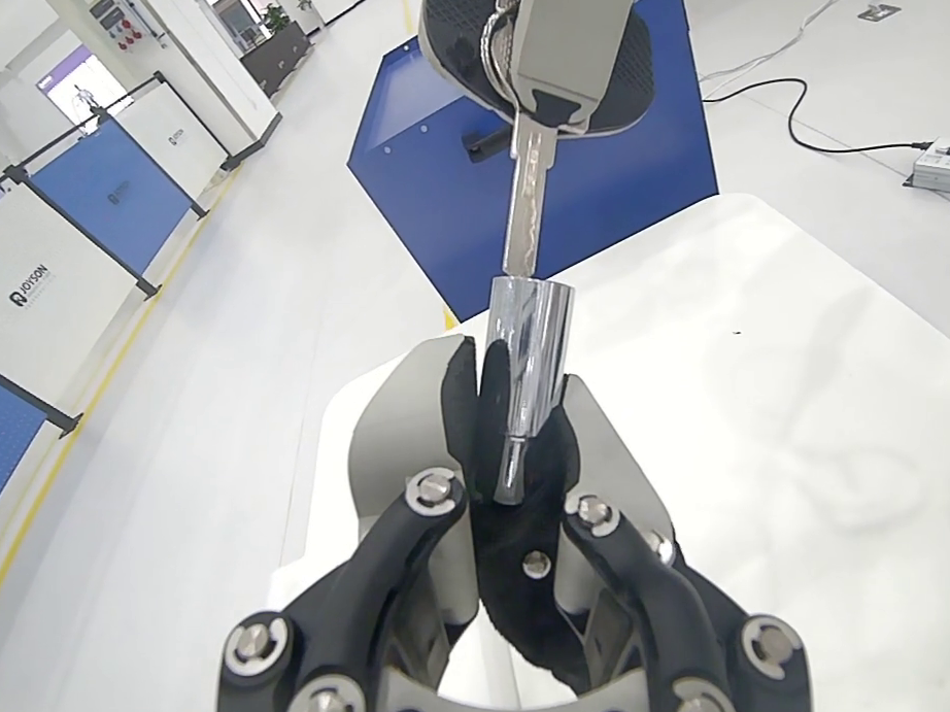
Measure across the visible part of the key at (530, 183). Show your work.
Actual size ≈ 3.5 cm
Edge pixels: (523, 277), (535, 123)
Apparent size = √((535 − 523)² + (277 − 123)²) = 154 px
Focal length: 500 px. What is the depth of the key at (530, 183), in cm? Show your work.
Depth = focal length × actual size / apparent size = 500 × 3.5 / 154 = 11.4 cm
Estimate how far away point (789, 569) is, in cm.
31.0
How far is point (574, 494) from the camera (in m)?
0.091
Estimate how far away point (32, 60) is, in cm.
406.9
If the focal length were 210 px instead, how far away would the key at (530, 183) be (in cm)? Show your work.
Depth = focal length × actual size / apparent size = 210 × 3.5 / 154 = 4.8 cm
